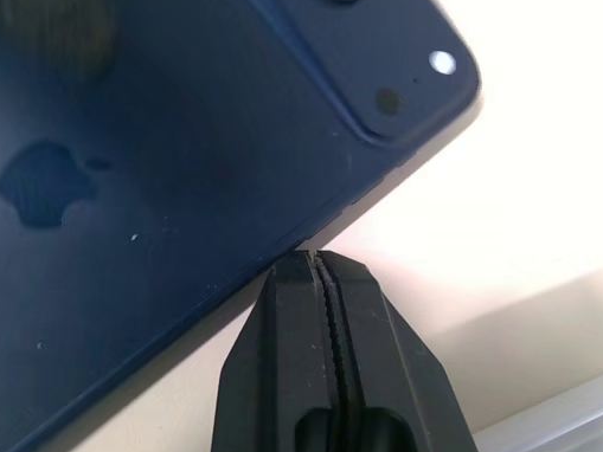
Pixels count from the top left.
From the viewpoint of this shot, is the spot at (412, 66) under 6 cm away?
no
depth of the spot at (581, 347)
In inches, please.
about 4.6 in
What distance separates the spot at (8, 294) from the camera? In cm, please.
about 8.2 cm
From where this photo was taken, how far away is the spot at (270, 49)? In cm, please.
about 10.2 cm
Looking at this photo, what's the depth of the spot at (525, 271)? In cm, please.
about 11.9 cm
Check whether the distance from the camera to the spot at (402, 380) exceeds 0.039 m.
yes
